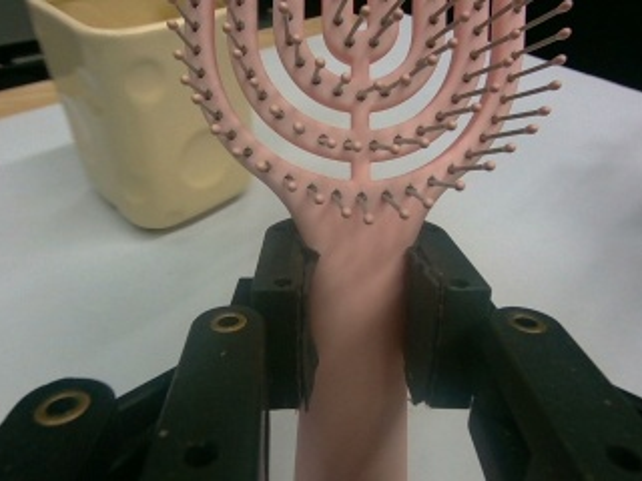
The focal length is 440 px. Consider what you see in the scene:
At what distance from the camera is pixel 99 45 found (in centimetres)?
16.9

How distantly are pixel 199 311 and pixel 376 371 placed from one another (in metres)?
0.136

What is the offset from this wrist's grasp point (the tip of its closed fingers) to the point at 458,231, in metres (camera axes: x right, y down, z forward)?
(0.076, -0.013, 0.151)

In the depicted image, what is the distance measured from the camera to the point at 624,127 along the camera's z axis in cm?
38.0

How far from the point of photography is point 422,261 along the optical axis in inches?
3.41

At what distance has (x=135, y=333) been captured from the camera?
0.197 m

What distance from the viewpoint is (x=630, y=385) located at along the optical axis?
0.197 m

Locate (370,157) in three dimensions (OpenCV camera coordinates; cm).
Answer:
(0.9, -1.6, 8.3)

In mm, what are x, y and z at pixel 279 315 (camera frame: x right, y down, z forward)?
(-7, 13, 75)

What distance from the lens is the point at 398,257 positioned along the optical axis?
0.092 meters

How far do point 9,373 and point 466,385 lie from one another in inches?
7.39

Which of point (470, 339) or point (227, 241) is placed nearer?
point (470, 339)

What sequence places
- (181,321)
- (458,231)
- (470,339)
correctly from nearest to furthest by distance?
(470,339)
(181,321)
(458,231)

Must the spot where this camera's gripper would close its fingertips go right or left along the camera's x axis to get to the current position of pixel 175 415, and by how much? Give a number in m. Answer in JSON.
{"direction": "left", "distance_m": 0.025}

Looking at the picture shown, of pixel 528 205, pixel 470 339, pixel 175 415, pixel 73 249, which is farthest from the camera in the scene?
pixel 528 205

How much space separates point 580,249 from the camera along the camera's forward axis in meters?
0.261

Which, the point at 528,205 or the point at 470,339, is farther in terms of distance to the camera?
the point at 528,205

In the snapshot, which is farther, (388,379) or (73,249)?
(73,249)

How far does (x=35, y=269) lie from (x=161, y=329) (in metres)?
0.080

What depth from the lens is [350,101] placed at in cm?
8.0

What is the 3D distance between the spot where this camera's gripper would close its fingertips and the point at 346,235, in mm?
26

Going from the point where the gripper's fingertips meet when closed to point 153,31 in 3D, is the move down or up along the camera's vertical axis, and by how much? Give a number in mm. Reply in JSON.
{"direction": "up", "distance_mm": 93}

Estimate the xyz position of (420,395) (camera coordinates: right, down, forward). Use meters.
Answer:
(0.018, 0.029, 0.082)

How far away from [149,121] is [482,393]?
7.03 inches

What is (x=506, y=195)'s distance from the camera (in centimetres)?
29.6

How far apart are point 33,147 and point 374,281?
30.4cm

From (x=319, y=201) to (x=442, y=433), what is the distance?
5.17 inches
